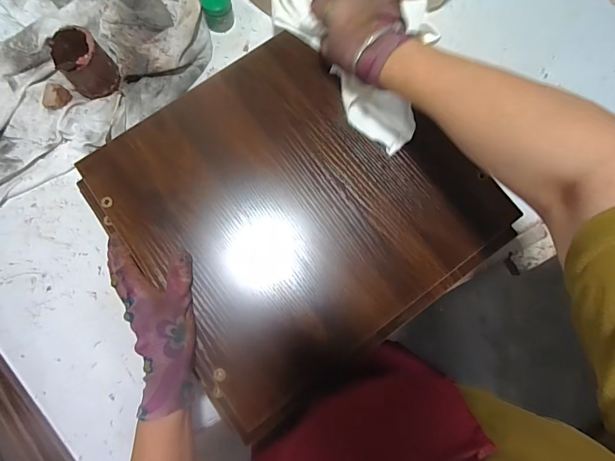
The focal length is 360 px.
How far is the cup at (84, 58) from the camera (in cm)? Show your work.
Endpoints: (57, 31), (112, 94)
Actual size ~ 10.7 cm
Apparent size = sqrt((112 - 57)**2 + (94 - 31)**2) = 84 px
Distance from the camera = focal length * actual size / apparent size = 360 * 10.7 / 84 = 45.9 cm
